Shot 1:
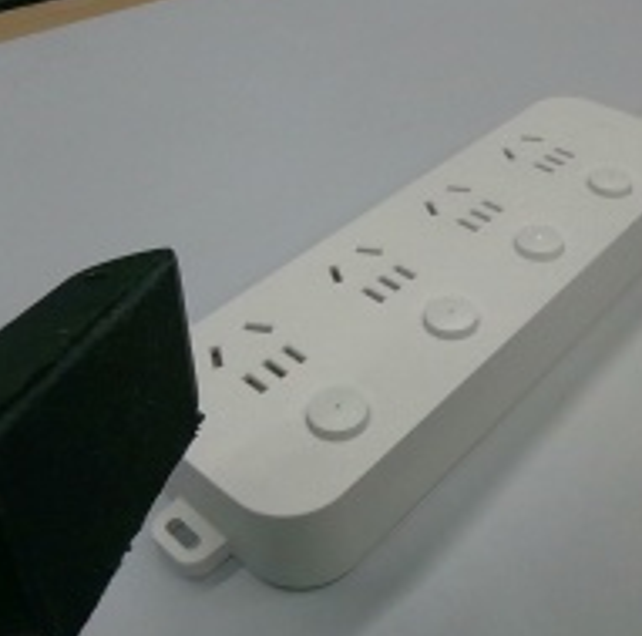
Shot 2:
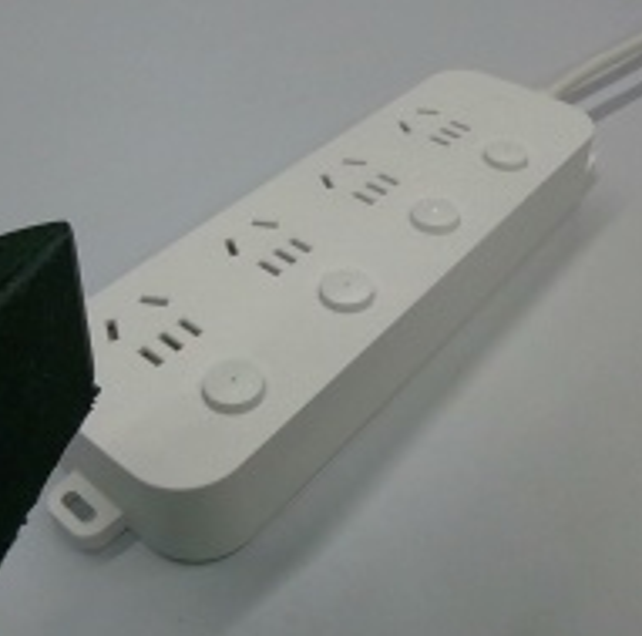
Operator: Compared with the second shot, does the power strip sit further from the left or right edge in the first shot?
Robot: left
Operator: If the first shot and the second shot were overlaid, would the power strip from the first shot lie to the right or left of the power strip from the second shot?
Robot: right
